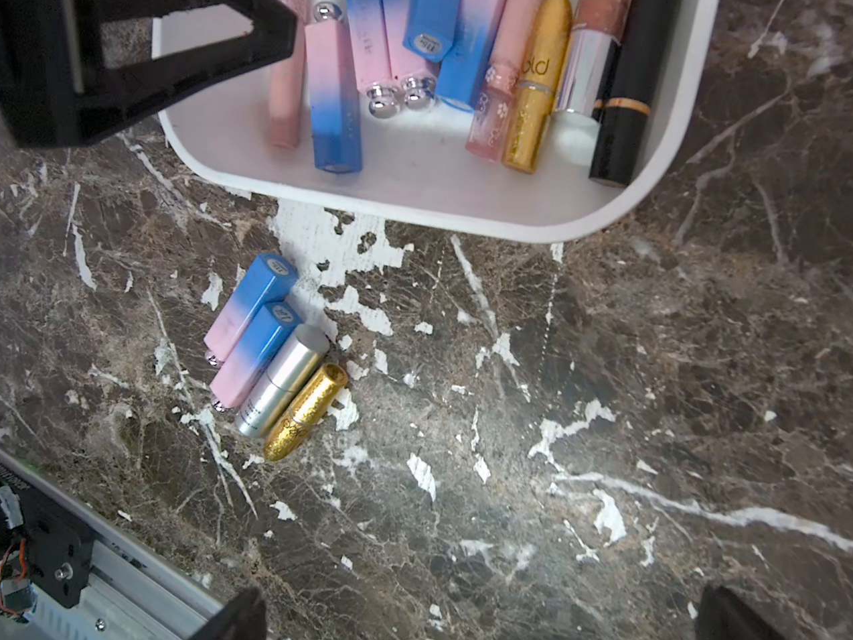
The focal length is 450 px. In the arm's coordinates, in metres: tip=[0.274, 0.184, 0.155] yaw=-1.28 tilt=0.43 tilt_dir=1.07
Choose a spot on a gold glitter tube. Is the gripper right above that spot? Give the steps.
Gold glitter tube: at (308, 407)
Going straight down, the gripper lands at: (571, 372)
Offset right in the image ≈ -0.152 m
Offset up in the image ≈ -0.031 m
Image right, in the arm's axes = (cos(yaw), sin(yaw)) = (cos(-1.28), sin(-1.28)) = (0.287, -0.958)
Image up, in the arm's axes = (-sin(yaw), cos(yaw)) = (0.958, 0.287)
Move = offset right · image right + offset up · image up = -0.152 · (0.287, -0.958) + (-0.031) · (0.958, 0.287) = (-0.073, 0.137) m
Target = tip + move = (0.274, 0.184) + (-0.073, 0.137) = (0.201, 0.321) m
Distance to move = √((-0.073)² + 0.137²) = 0.155 m
Lined up (within 0.02 m)? 0.155 ≥ 0.02, so no
